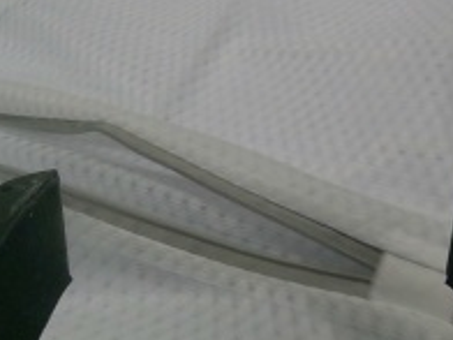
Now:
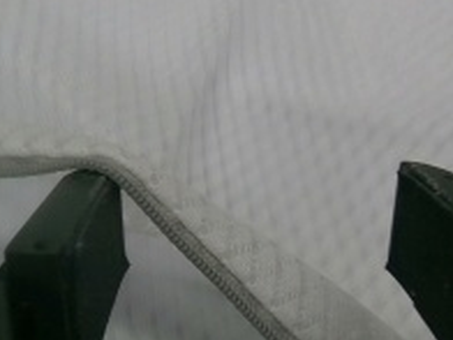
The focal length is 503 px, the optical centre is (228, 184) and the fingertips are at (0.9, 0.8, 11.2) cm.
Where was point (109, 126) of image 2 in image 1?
[138, 82]
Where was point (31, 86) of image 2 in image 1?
[95, 65]
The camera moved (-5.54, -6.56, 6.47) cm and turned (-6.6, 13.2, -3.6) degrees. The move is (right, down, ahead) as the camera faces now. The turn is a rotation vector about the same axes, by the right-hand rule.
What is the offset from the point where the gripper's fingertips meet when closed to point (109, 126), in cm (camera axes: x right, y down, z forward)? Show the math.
In image 1: (138, 82)
Lens distortion: small
Without the rotation = (138, 82) rotated by (6.6, -13.2, 3.6) degrees = (15, 0)
Disparity in y = 0 - 126 = -126 px
Pixels from centre = 0 - 184 = -184 px
Depth = (focal length * move down - pixels from centre * move ahead) / disparity = (503 * (-6.56) - (-184) * 6.47) / (-126) = (-3299.68 - (-1190.48)) / (-126) = -2109.2 / (-126) = 16.7 cm
Right of the camera = (x - centre x) * depth / focal length = (109 - 228) * 16.7 / 503 = -4.0 cm
Down from the camera = (y - centre y) * depth / focal length = (126 - 184) * 16.7 / 503 = -1.9 cm
Offset = (right, down, depth) - fingertips = (-4.0, -1.9, 16.7) - (0.9, 0.8, 11.2) = (-4.9, -2.7, 5.5) cm
Would the fingertips close on that exact spot? no
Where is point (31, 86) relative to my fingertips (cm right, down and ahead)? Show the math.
In image 1: (95, 65)
Lens distortion: small
Without the rotation = (95, 65) rotated by (6.6, -13.2, 3.6) degrees = (-37, -26)
Disparity in y = -26 - 86 = -112 px
Pixels from centre = -26 - 184 = -210 px
Depth = (focal length * move down - pixels from centre * move ahead) / disparity = (503 * (-6.56) - (-210) * 6.47) / (-112) = (-3299.68 - (-1358.7)) / (-112) = -1940.98 / (-112) = 17.3 cm
Right of the camera = (x - centre x) * depth / focal length = (31 - 228) * 17.3 / 503 = -6.8 cm
Down from the camera = (y - centre y) * depth / focal length = (86 - 184) * 17.3 / 503 = -3.4 cm
Offset = (right, down, depth) - fingertips = (-6.8, -3.4, 17.3) - (0.9, 0.8, 11.2) = (-7.7, -4.2, 6.1) cm
Would the fingertips close on that exact spot? no
